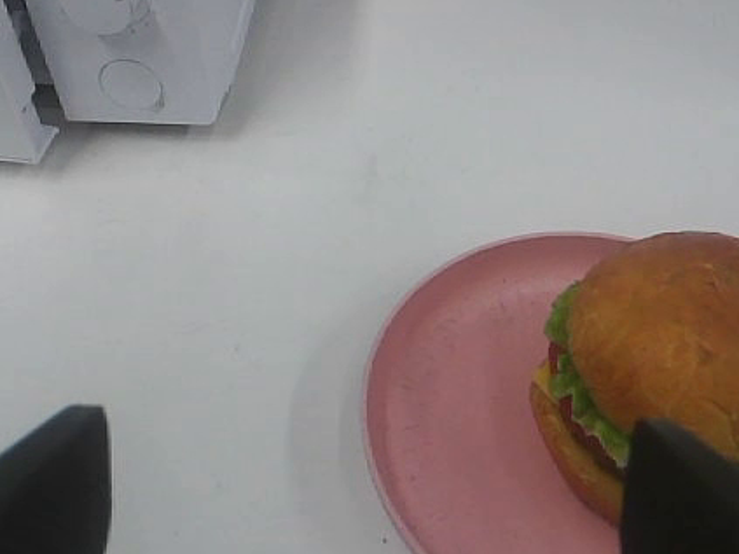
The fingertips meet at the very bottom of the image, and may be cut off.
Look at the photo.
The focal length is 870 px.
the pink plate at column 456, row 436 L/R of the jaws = right
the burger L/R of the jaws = right
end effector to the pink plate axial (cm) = 22.6
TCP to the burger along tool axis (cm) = 16.6
